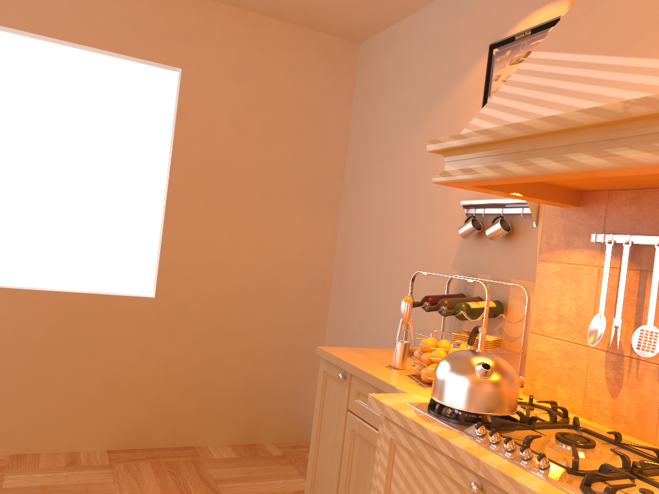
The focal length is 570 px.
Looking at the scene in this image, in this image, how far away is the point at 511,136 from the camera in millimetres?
1418

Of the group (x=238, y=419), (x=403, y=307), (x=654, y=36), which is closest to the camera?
(x=654, y=36)

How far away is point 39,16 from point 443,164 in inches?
89.4

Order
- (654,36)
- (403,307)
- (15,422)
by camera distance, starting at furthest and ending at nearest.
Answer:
(15,422)
(403,307)
(654,36)

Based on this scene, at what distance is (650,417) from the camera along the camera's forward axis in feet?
5.22

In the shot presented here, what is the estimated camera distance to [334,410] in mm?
2351

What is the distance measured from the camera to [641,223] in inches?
66.1

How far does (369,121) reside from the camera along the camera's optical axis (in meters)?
3.61

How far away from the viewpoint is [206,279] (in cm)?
349

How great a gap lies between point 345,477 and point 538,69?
1.59 metres

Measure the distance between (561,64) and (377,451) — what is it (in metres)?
1.23

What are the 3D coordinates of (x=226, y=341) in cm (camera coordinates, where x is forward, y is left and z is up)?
(356, 64, -59)

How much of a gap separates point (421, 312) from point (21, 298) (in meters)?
2.13

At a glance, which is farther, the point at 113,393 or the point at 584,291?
the point at 113,393

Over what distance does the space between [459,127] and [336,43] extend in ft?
4.57

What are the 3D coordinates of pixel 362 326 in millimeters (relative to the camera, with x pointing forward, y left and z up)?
(3410, -198, -475)

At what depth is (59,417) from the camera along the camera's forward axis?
3176mm

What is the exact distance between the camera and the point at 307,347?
12.5 feet

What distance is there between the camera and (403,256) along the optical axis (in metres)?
3.09

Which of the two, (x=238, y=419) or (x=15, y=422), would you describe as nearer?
(x=15, y=422)

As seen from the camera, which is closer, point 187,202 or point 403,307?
point 403,307

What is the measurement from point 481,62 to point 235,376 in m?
2.32

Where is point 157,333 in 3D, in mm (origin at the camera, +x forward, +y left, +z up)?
(3378, 1015, -512)
